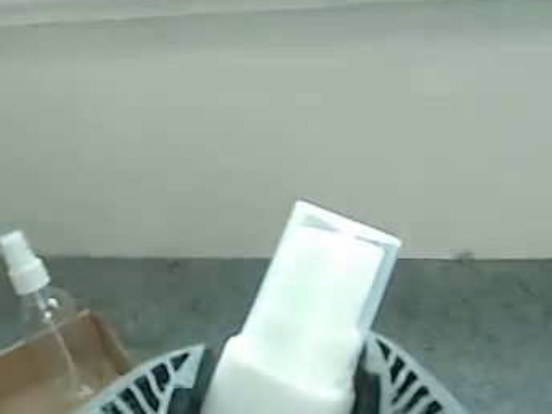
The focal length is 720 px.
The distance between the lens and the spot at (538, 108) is 0.51 metres.
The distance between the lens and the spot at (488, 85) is 0.50 metres.
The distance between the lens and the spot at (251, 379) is 0.12 metres.
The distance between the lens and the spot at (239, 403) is 0.12 metres.
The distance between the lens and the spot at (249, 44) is 0.52 metres.
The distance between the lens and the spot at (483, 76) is 0.50 metres.
